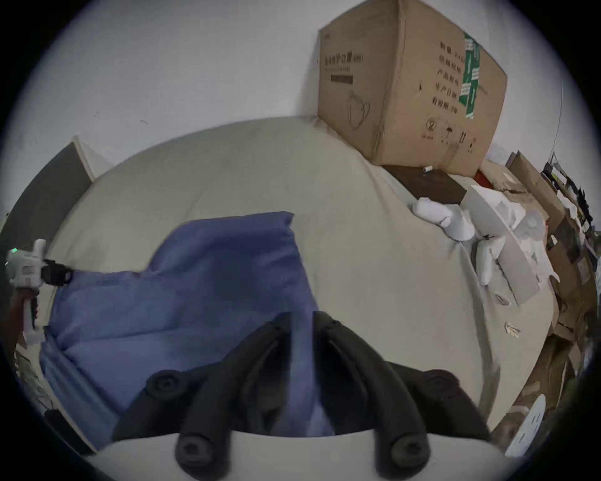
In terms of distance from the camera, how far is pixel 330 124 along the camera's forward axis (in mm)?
635

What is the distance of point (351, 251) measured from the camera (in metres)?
0.225

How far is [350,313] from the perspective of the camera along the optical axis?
0.173 metres

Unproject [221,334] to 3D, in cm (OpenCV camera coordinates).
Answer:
(-7.7, 9.1, 14.7)

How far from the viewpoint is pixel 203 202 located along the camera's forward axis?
0.946 feet

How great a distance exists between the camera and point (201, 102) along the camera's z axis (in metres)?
0.595

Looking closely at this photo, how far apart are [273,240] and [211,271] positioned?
0.283 feet

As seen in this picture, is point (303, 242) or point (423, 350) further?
point (303, 242)

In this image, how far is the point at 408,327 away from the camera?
0.159 m

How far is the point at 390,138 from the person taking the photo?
34.8 cm

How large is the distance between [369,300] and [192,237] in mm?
236

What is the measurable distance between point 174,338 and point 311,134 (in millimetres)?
627

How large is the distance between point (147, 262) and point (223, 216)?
14.4 centimetres

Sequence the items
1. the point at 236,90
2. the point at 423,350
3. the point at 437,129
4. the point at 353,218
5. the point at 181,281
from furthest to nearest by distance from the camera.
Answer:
the point at 236,90, the point at 437,129, the point at 353,218, the point at 181,281, the point at 423,350

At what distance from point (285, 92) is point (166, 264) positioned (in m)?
0.894

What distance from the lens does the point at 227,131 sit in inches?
23.71

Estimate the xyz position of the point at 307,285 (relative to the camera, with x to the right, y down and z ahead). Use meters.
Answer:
(0.007, 0.049, 0.192)

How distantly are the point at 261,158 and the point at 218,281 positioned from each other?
0.323m

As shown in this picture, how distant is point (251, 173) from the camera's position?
1.141 ft

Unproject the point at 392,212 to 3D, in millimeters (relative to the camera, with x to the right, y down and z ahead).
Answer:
(160, -49, 278)

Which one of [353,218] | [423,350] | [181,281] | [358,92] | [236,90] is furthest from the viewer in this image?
[236,90]

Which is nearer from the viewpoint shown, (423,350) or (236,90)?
(423,350)
